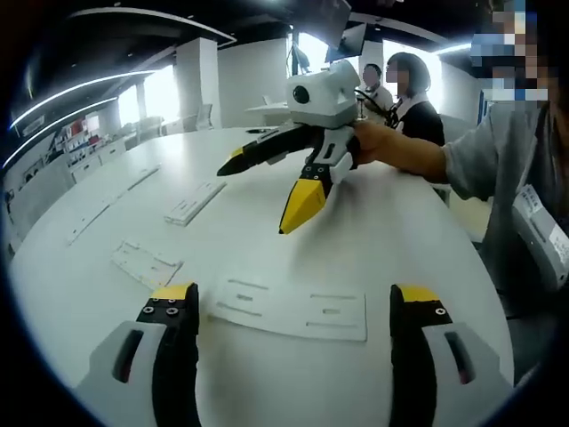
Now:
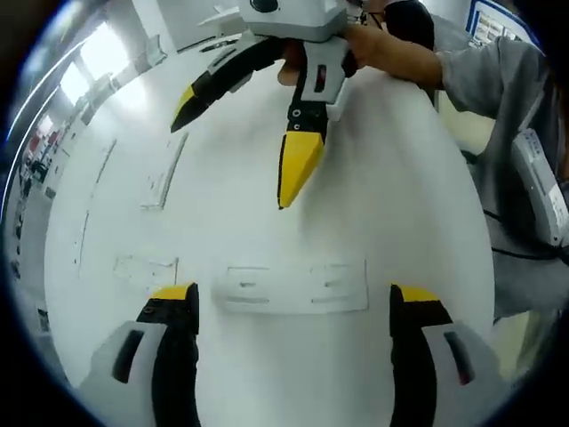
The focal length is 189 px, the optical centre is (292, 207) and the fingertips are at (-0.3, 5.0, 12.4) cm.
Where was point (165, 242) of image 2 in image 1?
[178, 248]
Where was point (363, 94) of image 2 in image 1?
[370, 182]
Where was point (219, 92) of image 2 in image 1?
[260, 159]
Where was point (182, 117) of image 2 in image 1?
[228, 167]
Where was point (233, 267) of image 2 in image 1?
[234, 280]
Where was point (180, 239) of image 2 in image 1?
[193, 250]
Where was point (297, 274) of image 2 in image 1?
[296, 297]
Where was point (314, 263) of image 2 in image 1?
[313, 291]
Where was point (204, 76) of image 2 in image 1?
[252, 144]
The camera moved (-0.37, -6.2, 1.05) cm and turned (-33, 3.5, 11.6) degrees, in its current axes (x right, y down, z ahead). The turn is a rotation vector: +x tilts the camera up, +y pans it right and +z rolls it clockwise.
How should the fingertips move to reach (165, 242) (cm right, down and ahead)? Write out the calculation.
In image 1: (178, 248)
Lens distortion: large, but it has little effect on this depth
With the camera's turn undone = (178, 248) rotated by (33, -3.5, -11.6) degrees = (160, 161)
Disparity in y = 161 - 242 = -81 px
Pixels from centre = 161 - 207 = -46 px
Depth = (focal length × move down - pixels from centre × move ahead) / disparity = (189 × (-6.2) - (-46) × 1.05) / (-81) = (-1171.8 - (-48.3)) / (-81) = -1123.5 / (-81) = 13.9 cm
Right of the camera ≈ -11.4 cm
Down from the camera ≈ 3.1 cm
From the fingertips = (right, down, depth) - fingertips = (-11.4, 3.1, 13.9) - (-0.3, 5.0, 12.4) = (-11.1, -1.9, 1.5) cm
Would closing now pinch that exact spot? no
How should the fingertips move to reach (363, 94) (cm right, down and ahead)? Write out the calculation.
In image 1: (370, 182)
Lens distortion: too large to triangulate
Estimated depth ≈ 20.1 cm
Right of the camera ≈ 9.2 cm
Down from the camera ≈ -14.6 cm
From the fingertips = (right, down, depth) - fingertips = (9.2, -14.6, 20.1) - (-0.3, 5.0, 12.4) = (9.5, -19.6, 7.7) cm
Would closing now pinch that exact spot? no
